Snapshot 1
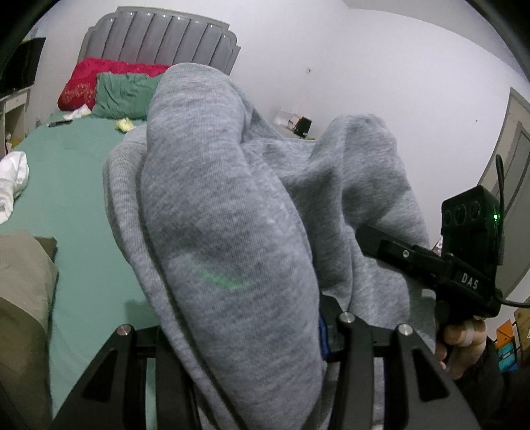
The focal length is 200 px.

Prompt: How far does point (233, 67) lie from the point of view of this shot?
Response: around 152.0 cm

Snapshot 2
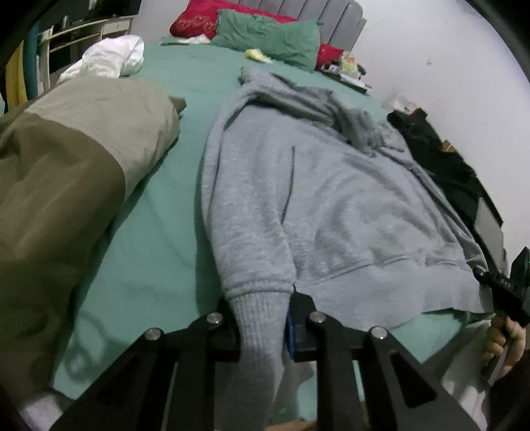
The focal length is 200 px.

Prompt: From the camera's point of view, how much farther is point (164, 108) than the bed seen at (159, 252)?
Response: around 3.1 cm

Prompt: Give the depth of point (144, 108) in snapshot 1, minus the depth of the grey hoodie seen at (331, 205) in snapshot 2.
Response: 63.0 cm

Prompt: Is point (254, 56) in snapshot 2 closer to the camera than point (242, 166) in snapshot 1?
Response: no

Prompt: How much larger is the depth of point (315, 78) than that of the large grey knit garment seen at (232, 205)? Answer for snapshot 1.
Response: around 192.9 cm

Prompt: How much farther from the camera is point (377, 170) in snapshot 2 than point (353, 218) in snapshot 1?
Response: 16.1 cm

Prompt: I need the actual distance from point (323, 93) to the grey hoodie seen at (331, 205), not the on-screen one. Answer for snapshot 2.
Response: around 32.5 cm

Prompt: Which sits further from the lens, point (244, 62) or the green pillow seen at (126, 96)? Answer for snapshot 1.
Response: point (244, 62)

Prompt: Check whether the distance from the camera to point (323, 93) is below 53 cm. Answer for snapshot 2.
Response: yes

